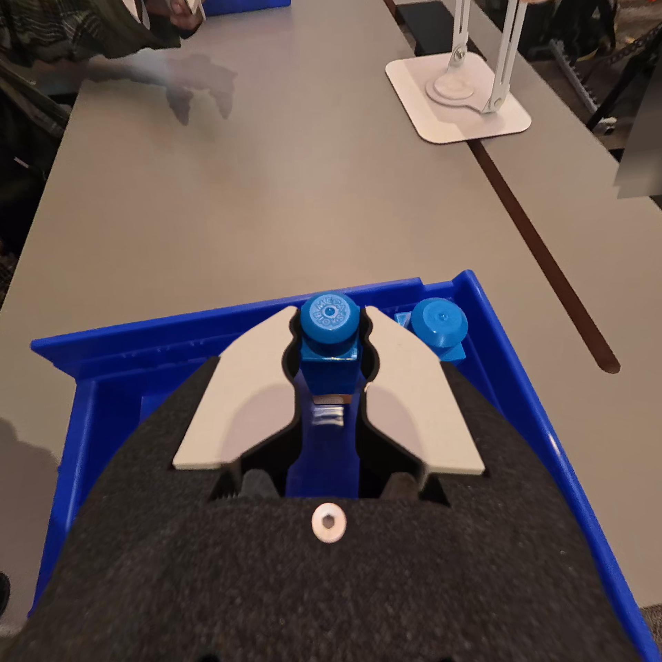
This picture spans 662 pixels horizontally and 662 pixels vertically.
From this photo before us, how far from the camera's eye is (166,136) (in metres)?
0.412

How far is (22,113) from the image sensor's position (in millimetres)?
416

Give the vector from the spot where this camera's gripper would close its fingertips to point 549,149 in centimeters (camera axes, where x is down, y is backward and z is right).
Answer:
(-24.0, -23.8, 30.1)

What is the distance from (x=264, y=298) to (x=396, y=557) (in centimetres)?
27.2

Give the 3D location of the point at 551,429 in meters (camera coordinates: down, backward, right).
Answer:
(0.050, -0.140, 0.111)

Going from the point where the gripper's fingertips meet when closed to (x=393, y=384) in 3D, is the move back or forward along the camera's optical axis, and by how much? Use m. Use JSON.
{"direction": "back", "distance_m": 0.060}

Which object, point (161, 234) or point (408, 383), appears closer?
point (408, 383)

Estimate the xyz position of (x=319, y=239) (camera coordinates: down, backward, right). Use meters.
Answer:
(-0.107, -0.326, -0.014)

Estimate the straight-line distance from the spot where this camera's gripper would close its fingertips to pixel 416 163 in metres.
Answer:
0.339

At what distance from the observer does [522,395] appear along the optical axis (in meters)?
0.151

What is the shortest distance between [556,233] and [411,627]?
40.8cm

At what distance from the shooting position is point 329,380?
0.156m

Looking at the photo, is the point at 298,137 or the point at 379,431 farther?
the point at 298,137

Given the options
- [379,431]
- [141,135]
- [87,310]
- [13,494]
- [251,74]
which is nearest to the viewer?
[379,431]

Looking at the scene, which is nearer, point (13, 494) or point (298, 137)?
point (13, 494)

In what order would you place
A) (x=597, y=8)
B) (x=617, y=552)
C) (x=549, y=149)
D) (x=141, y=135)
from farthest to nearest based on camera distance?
(x=597, y=8)
(x=141, y=135)
(x=549, y=149)
(x=617, y=552)

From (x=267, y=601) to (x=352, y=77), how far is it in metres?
0.633

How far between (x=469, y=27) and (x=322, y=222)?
55.6 centimetres

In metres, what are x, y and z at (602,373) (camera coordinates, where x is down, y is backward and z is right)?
(0.039, -0.254, 0.248)

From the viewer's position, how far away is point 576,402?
0.802ft

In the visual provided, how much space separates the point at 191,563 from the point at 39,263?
17.04 inches

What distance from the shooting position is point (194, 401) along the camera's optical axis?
0.077 m

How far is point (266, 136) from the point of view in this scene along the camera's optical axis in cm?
40.7

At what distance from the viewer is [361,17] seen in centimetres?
55.6

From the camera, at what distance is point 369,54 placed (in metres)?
0.497

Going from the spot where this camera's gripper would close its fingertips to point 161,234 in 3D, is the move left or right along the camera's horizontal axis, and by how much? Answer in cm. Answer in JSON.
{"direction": "left", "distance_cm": 20.4}

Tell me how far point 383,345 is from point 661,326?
349 millimetres
